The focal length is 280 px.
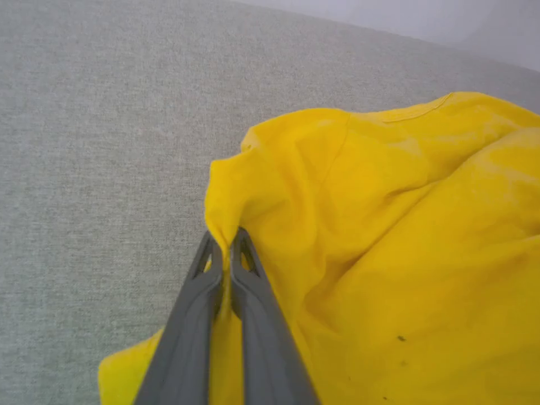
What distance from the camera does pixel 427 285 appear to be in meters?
0.150

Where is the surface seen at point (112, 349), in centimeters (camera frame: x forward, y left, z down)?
(11.4, 6.8, 6.4)

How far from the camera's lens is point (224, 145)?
6.82 inches

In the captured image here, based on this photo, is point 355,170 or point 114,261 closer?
point 114,261

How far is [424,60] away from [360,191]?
245mm

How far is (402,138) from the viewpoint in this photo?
0.194 meters

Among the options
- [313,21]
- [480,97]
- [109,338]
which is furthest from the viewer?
[313,21]

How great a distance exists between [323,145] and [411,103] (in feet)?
0.472

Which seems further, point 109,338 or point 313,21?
point 313,21

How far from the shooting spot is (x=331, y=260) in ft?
0.478

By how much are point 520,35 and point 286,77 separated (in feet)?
1.854

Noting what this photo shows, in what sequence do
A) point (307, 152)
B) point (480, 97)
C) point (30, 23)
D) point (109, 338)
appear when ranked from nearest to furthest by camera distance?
point (109, 338) < point (307, 152) < point (30, 23) < point (480, 97)

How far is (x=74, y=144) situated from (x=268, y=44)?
18.1 cm

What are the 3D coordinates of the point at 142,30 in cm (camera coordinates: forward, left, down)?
(20.7, 10.1, -13.8)

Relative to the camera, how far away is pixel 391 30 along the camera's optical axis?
47.7 cm

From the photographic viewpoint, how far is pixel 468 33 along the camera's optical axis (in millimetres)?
502

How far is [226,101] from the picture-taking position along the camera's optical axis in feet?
0.627

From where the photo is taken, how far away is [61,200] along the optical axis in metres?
0.130

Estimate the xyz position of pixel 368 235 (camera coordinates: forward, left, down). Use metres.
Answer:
(0.157, -0.052, 0.018)

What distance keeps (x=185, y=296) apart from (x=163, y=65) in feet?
0.599

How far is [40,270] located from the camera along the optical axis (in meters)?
0.116

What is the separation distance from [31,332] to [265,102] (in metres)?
0.188

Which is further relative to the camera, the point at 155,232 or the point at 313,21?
the point at 313,21
